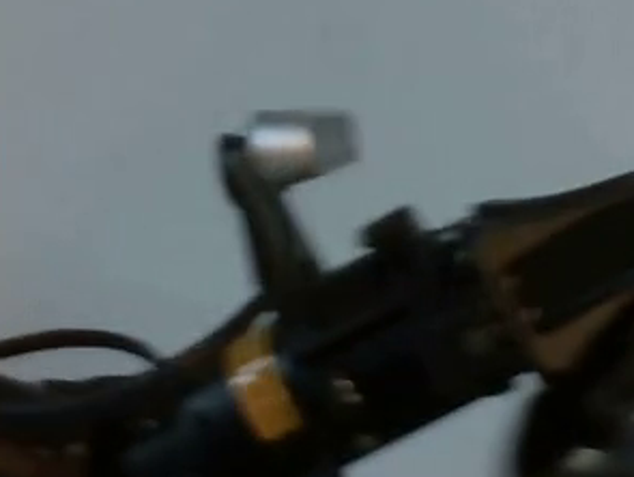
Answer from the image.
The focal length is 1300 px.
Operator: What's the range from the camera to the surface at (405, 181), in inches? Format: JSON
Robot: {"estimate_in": 34.1}
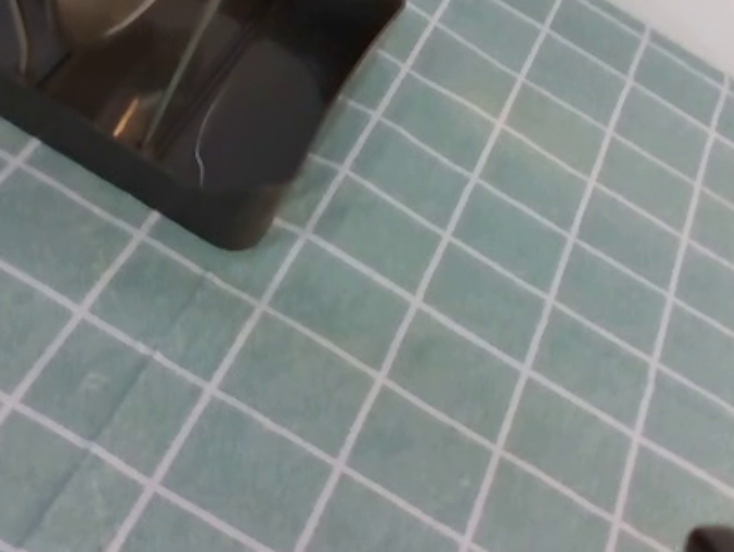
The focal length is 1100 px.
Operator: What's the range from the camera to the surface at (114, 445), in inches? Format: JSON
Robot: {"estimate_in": 12.6}
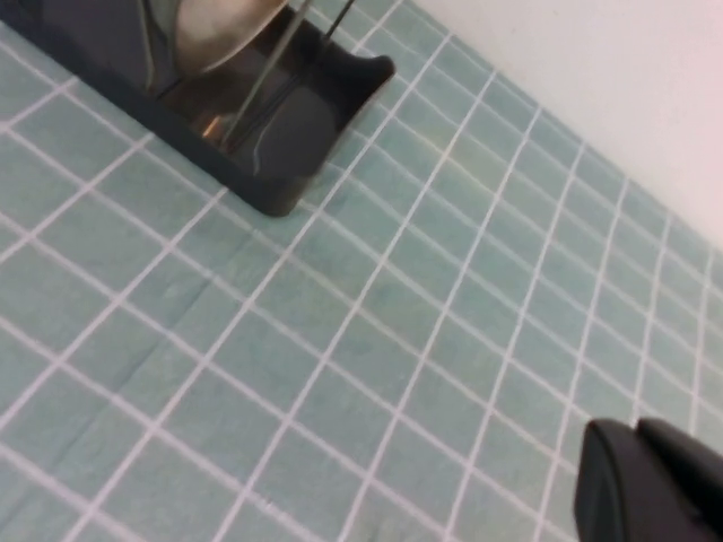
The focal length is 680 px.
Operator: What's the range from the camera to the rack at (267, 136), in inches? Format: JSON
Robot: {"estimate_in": 15.9}
